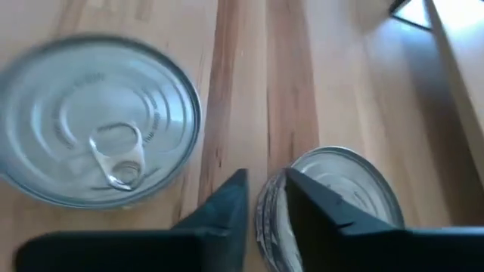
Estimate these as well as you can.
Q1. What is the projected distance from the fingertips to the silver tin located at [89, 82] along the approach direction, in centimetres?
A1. 1.9 centimetres.

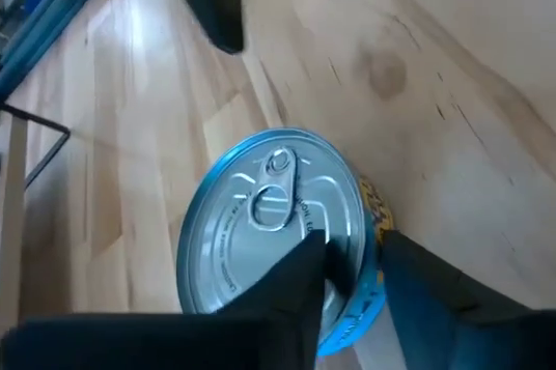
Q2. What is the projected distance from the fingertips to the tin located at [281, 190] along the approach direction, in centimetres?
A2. 1.2 centimetres.

